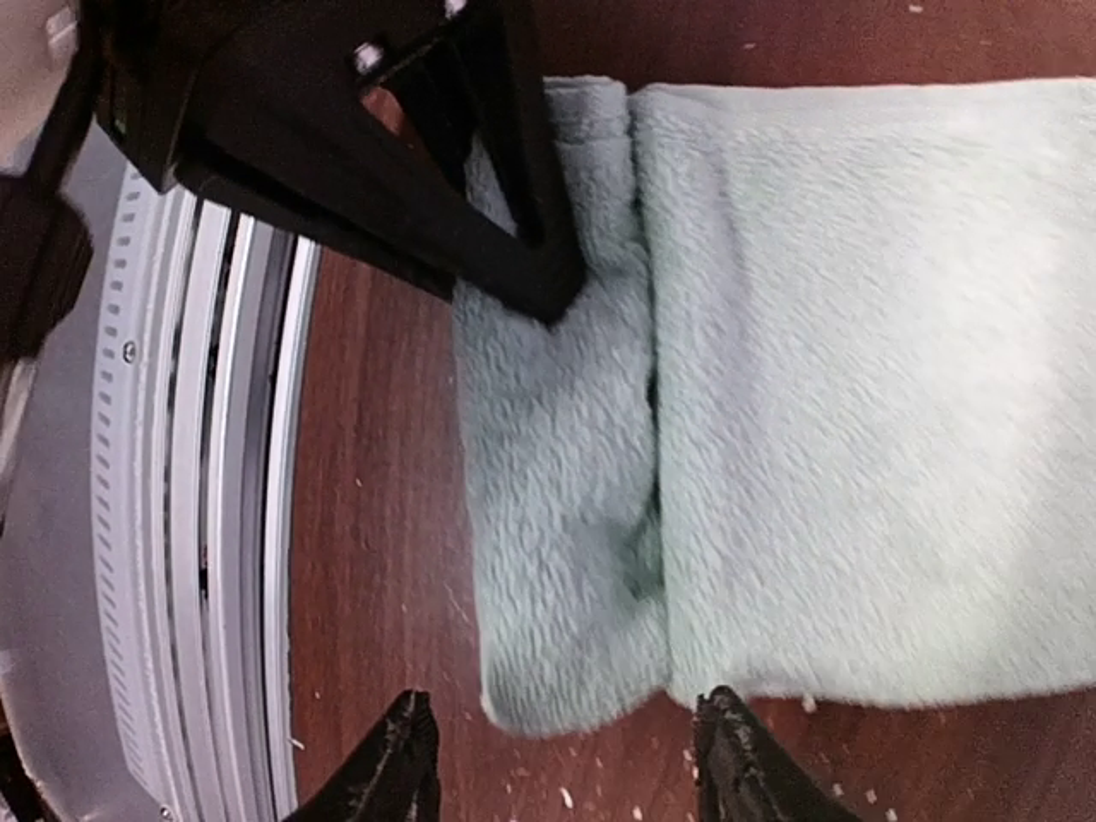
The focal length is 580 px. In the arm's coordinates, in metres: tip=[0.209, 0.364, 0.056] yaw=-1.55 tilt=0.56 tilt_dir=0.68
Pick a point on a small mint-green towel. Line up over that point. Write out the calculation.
Small mint-green towel: at (846, 512)
Where the gripper would land: (583, 696)
Gap right in the image: about 0.049 m
Gap up in the image: about 0.034 m
Image right, in the arm's axes = (cos(yaw), sin(yaw)) = (cos(-1.55), sin(-1.55)) = (0.021, -1.000)
Image up, in the arm's axes = (-sin(yaw), cos(yaw)) = (1.000, 0.021)
Move = gap right * image right + gap up * image up = 0.049 * (0.021, -1.000) + 0.034 * (1.000, 0.021) = (0.035, -0.048) m
Goal = tip + move = (0.209, 0.364) + (0.035, -0.048) = (0.244, 0.316) m
Distance to move = sqrt(0.035^2 + (-0.048)^2) = 0.059 m
Lined up before the move (within 0.02 m)? 0.059 >= 0.02, so no
